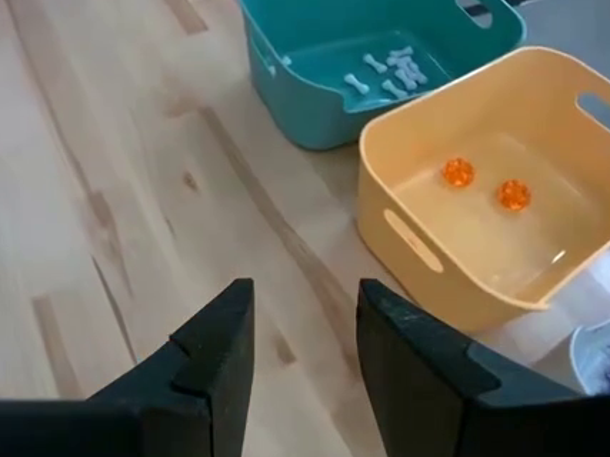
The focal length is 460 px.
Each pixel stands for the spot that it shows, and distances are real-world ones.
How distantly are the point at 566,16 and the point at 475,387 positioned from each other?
7.790 ft

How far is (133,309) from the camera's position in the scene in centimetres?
28.6

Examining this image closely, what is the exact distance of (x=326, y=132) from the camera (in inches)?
13.82

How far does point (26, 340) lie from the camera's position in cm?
26.7

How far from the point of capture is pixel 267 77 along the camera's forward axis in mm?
357

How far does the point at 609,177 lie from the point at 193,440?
39.0 centimetres

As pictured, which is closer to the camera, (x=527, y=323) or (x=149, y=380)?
(x=149, y=380)

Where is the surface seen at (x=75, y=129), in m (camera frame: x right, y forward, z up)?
(-0.185, 0.360, 0.080)

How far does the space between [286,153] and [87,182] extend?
0.502 ft

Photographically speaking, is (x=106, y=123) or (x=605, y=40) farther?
(x=605, y=40)

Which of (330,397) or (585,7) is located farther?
(585,7)

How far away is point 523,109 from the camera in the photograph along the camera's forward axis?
38.6 cm

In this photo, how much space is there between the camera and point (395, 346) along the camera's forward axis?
8.3cm

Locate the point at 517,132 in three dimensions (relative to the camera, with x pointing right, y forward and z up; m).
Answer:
(0.175, 0.397, 0.080)

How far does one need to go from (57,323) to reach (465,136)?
1.079 ft

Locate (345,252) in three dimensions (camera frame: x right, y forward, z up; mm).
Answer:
(27, 330, -16)

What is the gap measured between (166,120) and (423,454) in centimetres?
35.2

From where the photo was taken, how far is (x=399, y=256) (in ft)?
0.97

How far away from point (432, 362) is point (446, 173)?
0.32 metres

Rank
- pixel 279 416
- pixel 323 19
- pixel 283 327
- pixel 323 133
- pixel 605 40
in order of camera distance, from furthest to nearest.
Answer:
pixel 605 40 > pixel 323 19 > pixel 323 133 > pixel 283 327 > pixel 279 416

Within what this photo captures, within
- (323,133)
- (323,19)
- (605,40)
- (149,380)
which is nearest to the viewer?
(149,380)

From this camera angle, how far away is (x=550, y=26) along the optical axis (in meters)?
1.94

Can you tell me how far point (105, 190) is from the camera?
33.2 centimetres
